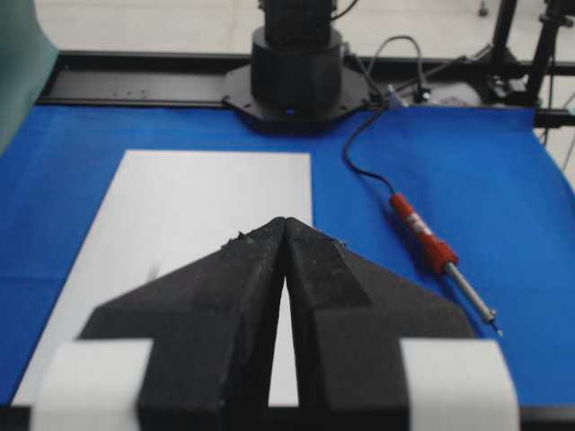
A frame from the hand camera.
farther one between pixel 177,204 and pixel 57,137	pixel 57,137
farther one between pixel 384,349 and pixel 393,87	pixel 393,87
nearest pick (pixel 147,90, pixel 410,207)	pixel 410,207
